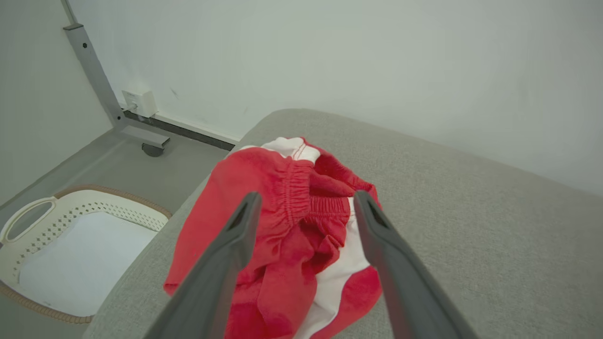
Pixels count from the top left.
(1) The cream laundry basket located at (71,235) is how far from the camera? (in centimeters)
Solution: ~48.0 cm
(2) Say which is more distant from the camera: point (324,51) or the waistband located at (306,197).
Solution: point (324,51)
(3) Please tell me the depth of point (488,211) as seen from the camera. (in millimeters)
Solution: ~278 mm
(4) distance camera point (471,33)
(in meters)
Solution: ~0.410 m
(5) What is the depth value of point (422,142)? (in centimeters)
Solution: ~39.5 cm
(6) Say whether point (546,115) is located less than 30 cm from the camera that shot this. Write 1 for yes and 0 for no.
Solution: 0
